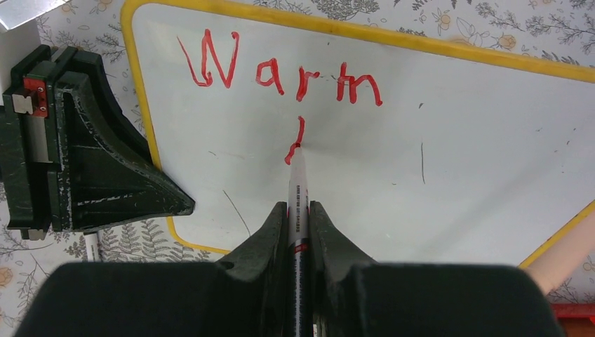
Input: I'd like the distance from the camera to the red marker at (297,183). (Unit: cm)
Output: Approximately 13.7 cm.
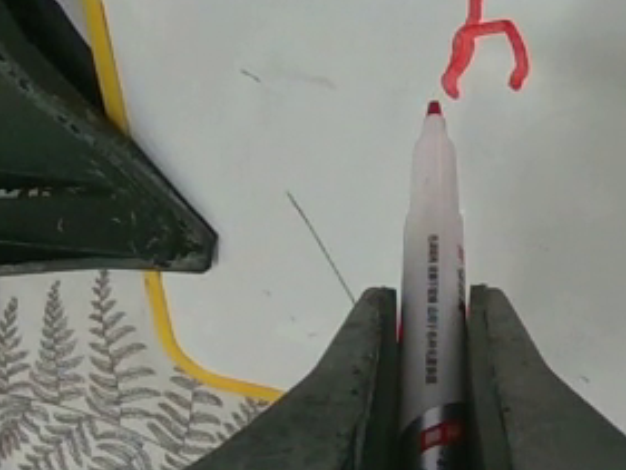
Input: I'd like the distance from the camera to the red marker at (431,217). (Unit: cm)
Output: Approximately 13.8 cm.
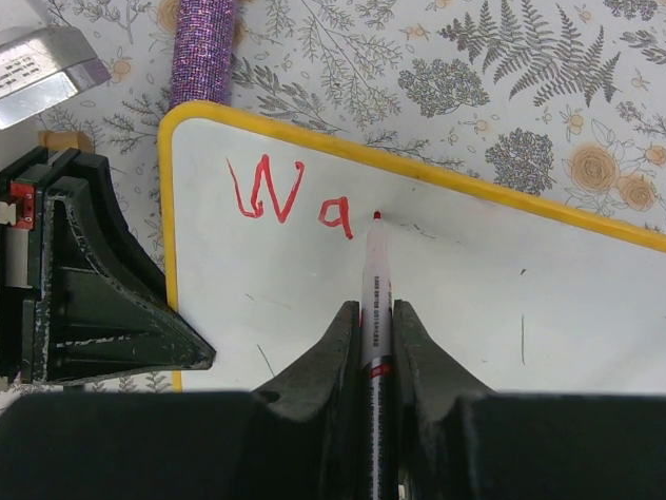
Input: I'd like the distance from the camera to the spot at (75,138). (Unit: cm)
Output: Approximately 34.5 cm.
